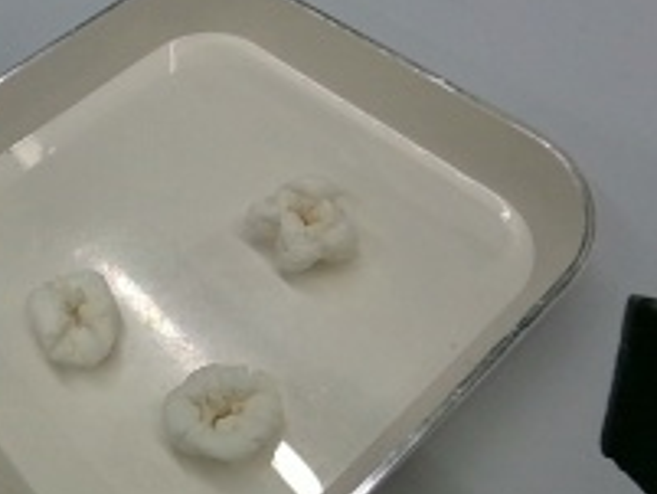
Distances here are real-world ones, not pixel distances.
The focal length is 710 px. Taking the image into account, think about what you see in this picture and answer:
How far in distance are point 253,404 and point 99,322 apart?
4.2 cm

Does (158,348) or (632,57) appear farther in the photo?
(632,57)

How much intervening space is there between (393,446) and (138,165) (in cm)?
10.8

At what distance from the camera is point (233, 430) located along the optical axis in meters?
0.14

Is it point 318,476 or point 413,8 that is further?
point 413,8

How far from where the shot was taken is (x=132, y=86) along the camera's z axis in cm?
21.5

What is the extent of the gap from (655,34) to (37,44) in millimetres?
192

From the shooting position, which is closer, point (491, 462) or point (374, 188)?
point (491, 462)

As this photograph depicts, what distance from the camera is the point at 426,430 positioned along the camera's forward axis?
0.442 feet

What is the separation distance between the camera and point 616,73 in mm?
217

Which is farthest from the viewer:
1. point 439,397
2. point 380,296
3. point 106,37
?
point 106,37

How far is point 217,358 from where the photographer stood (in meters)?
0.16

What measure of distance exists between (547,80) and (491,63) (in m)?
0.02

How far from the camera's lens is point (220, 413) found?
14.5cm

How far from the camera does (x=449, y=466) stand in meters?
0.15

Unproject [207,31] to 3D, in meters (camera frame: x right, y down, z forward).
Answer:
(-0.039, -0.069, 0.226)

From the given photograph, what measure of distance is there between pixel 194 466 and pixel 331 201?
0.233 ft

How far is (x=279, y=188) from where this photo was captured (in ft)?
0.58

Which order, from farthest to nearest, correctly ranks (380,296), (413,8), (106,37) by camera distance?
1. (413,8)
2. (106,37)
3. (380,296)

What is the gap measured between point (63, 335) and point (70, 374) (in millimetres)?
11

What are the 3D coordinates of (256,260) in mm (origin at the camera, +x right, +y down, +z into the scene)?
(-18, 3, 176)

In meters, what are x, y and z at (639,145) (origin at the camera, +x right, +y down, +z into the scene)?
(0.080, -0.026, 0.201)

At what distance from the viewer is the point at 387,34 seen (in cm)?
22.9
